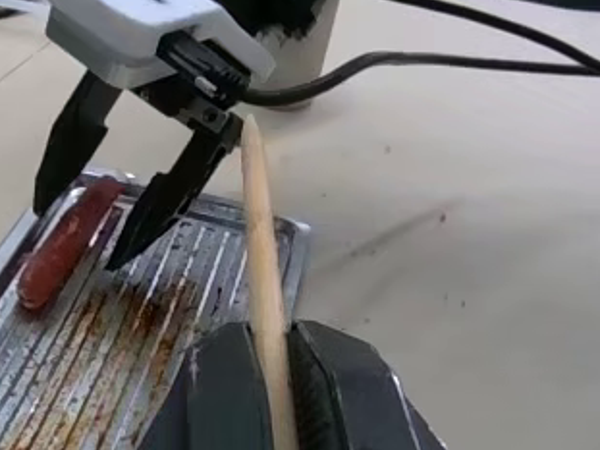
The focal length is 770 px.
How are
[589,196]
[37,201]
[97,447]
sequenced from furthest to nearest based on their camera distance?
1. [589,196]
2. [37,201]
3. [97,447]

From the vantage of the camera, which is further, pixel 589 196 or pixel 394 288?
pixel 589 196

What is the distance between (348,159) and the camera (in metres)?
0.46

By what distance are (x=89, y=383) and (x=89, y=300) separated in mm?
49

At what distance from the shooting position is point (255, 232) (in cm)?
12.3

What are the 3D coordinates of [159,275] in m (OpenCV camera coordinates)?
(-0.064, 0.023, 0.337)

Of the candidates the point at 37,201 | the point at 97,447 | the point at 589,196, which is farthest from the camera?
the point at 589,196

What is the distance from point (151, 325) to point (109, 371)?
3.1cm

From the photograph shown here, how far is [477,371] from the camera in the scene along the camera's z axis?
337mm

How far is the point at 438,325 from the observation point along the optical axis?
0.36m

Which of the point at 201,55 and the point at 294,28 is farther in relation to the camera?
the point at 294,28

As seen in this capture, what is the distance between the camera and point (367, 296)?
14.31 inches

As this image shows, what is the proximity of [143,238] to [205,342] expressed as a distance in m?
0.25

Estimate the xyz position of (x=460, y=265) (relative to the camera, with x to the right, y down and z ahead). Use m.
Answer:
(0.080, 0.021, 0.396)

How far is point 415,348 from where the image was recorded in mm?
341

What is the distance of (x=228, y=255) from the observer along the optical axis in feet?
1.16

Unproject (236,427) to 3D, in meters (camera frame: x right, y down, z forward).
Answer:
(-0.006, 0.019, 0.070)

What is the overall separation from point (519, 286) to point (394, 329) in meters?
0.08

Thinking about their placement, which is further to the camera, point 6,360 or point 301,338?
point 6,360

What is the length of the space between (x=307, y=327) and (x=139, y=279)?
25.2 centimetres

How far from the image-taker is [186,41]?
10.87 inches

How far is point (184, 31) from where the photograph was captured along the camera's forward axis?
0.909 ft

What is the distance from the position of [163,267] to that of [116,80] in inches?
3.68
